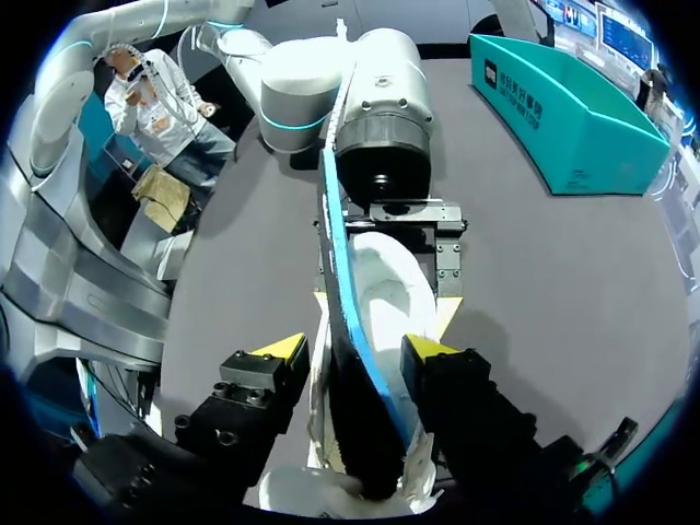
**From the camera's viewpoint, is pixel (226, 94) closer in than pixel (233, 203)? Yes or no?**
no

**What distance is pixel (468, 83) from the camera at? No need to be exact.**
40 cm from the camera.

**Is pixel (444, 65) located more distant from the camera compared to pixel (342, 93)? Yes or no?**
yes

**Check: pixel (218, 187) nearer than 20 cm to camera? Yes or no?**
no

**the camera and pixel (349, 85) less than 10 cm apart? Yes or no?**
no

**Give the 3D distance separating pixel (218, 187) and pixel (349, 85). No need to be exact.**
I get 37 cm.

